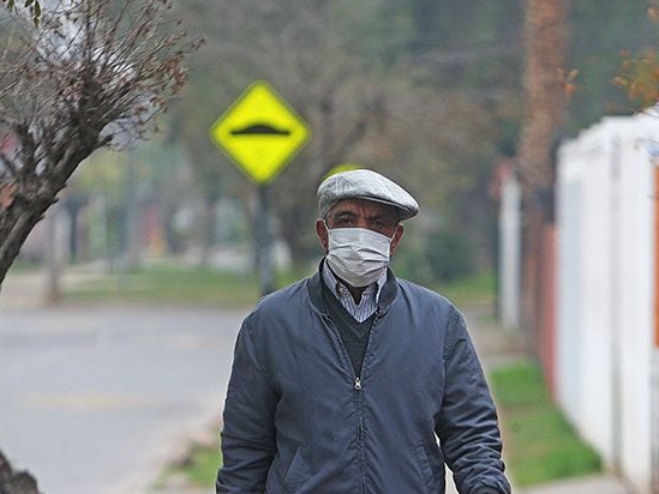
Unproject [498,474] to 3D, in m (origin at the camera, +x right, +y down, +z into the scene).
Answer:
(0.44, 0.59, 9.81)

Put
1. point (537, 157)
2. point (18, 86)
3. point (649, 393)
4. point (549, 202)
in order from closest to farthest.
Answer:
1. point (18, 86)
2. point (649, 393)
3. point (549, 202)
4. point (537, 157)

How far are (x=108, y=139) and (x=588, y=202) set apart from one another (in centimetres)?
1984

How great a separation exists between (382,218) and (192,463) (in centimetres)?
2249

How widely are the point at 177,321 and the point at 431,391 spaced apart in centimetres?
6683

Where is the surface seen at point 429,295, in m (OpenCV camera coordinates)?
(0.27, 0.13, 10.05)

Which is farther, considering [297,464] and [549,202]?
[549,202]

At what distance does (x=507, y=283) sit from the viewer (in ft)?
219

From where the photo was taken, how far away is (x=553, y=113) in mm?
55930

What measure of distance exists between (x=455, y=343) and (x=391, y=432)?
0.48 meters

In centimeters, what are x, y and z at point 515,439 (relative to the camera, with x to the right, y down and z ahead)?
(171, 177, 3459)

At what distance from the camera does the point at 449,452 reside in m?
9.94

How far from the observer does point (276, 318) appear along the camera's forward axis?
9.84m

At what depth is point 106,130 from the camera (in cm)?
1212

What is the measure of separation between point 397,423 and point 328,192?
666mm

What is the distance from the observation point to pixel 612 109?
14066mm

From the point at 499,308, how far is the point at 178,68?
62.4 m

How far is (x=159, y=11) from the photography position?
1139 cm

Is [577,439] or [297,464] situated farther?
[577,439]

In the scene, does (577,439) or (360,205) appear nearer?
(360,205)

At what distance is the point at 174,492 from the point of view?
28.8m

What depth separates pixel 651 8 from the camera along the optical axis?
43.4 feet

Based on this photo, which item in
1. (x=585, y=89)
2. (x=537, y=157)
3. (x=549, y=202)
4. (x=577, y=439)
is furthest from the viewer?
(x=537, y=157)
